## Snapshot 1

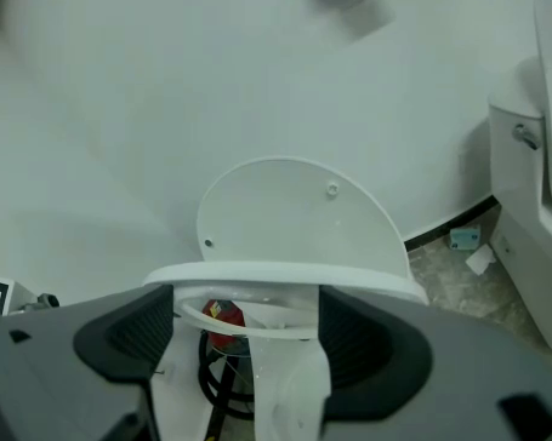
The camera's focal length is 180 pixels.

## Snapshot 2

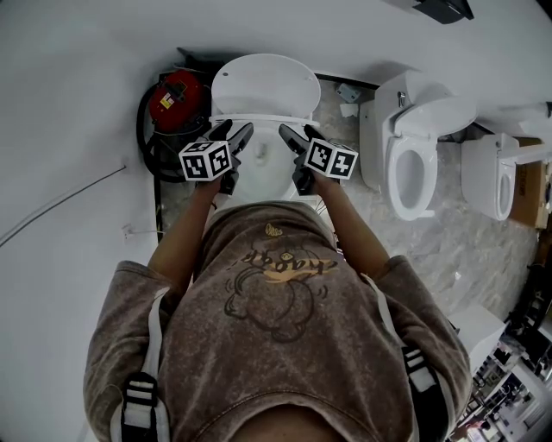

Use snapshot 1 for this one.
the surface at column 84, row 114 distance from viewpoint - 419 mm.
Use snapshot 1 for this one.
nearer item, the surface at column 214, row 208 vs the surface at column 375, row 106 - The surface at column 214, row 208.
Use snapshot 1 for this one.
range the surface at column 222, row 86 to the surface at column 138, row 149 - 415 mm.
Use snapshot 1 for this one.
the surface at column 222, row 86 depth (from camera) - 406 mm.
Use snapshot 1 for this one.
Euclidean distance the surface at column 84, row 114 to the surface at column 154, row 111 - 400 mm.
